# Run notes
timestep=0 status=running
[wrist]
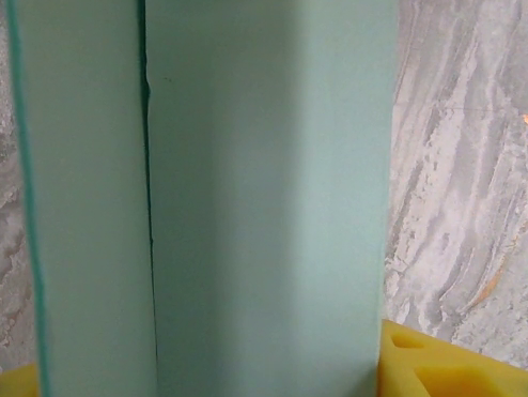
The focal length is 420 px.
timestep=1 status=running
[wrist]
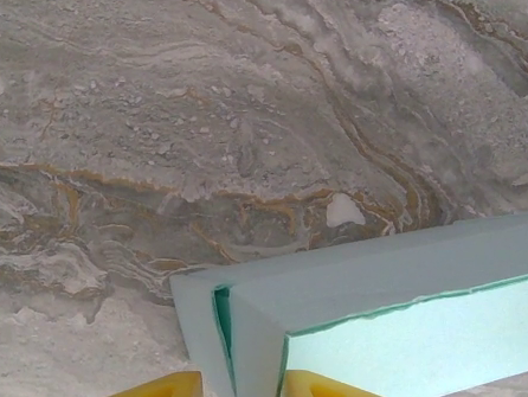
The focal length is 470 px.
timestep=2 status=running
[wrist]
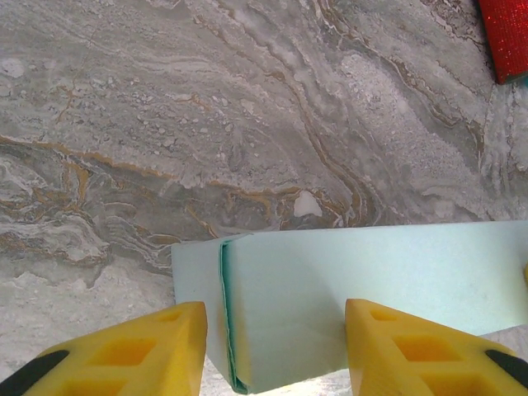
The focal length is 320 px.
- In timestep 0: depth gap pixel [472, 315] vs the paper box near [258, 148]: 0.10 m
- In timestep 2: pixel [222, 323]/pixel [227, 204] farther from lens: Pixel [227, 204]
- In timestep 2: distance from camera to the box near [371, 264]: 0.11 m
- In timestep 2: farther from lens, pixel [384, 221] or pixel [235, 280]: Pixel [384, 221]
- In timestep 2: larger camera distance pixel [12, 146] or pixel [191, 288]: Pixel [12, 146]
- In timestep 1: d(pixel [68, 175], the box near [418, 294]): 0.16 m
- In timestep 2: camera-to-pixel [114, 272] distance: 0.17 m
